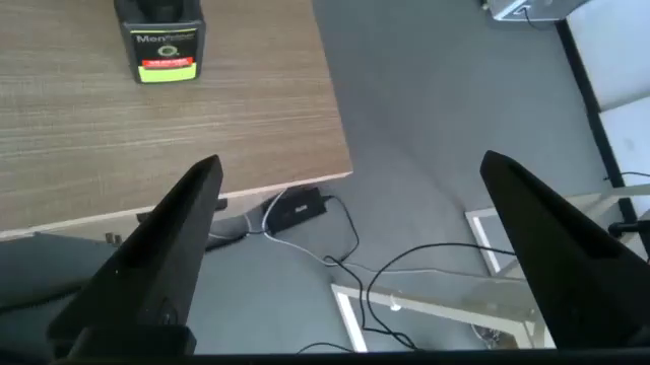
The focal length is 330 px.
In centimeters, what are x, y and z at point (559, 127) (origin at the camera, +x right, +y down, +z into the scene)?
(142.4, -32.8, 195.5)

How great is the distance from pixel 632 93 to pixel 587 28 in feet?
1.634

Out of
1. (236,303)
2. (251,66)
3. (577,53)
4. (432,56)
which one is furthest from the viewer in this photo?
(577,53)

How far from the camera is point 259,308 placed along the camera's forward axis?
1.043m

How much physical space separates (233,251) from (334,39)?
973mm

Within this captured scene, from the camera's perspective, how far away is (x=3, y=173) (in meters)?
0.270

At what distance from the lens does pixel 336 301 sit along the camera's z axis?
3.778 feet

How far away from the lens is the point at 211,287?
100.0 cm

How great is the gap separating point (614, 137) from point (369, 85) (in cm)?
177.0

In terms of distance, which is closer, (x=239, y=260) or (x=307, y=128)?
(x=307, y=128)

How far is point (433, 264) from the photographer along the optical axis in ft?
4.479

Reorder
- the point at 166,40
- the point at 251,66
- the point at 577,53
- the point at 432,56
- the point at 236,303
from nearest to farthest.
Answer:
the point at 166,40 < the point at 251,66 < the point at 236,303 < the point at 432,56 < the point at 577,53

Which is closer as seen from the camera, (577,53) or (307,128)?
(307,128)

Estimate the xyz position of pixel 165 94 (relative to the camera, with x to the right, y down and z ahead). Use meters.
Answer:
(-0.162, -0.089, 0.333)

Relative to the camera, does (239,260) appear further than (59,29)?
Yes

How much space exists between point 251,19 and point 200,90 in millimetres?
113

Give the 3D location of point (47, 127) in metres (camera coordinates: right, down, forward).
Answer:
(-0.246, -0.048, 0.288)

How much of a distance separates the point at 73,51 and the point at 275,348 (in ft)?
3.219

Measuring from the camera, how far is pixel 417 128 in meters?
1.502

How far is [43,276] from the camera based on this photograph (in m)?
0.811

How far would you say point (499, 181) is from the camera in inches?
4.37

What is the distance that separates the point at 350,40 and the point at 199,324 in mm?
1255

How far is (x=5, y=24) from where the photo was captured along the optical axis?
0.290m
